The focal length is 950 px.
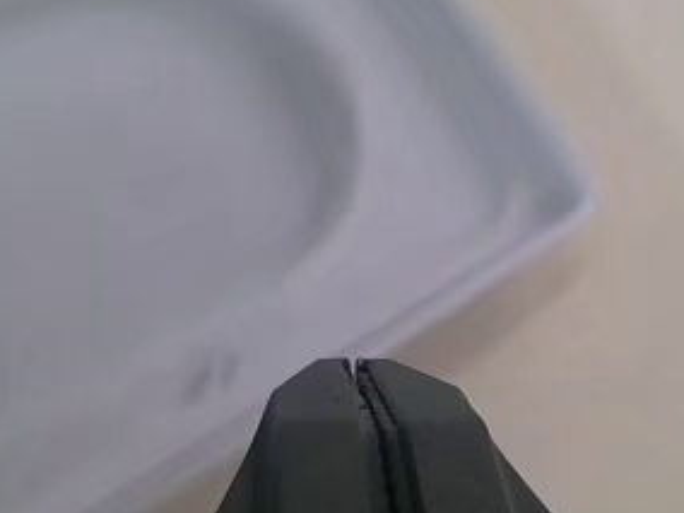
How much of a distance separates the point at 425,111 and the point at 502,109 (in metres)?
0.018

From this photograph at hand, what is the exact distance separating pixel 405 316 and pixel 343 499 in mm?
87

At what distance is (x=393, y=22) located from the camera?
0.189 m

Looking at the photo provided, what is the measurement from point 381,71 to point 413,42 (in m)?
0.012

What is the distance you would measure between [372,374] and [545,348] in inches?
3.63

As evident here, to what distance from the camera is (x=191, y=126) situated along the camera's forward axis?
161 mm

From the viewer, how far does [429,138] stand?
0.181m

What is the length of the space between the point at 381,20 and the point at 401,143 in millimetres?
27

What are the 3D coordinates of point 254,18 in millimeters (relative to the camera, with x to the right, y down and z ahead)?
(-16, -43, 175)

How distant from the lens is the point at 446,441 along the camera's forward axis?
0.075 m

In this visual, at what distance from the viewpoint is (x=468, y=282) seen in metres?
0.170

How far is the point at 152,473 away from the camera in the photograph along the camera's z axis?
0.112 metres

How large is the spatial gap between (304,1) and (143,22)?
0.032m

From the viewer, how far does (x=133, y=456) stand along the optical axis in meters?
0.112

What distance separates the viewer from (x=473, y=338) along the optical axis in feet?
0.541

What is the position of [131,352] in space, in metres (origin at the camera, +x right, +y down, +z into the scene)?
(-0.027, 0.012, 0.121)

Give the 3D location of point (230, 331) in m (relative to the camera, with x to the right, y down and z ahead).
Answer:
(-0.015, 0.010, 0.128)

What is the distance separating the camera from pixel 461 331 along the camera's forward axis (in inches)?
6.48
